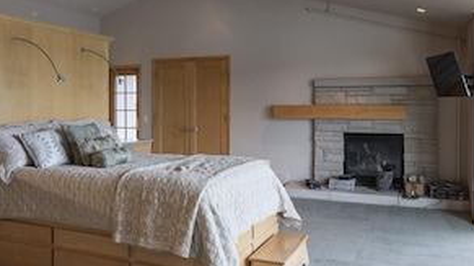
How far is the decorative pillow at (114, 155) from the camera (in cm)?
397.0
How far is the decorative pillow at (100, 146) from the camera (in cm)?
406.2
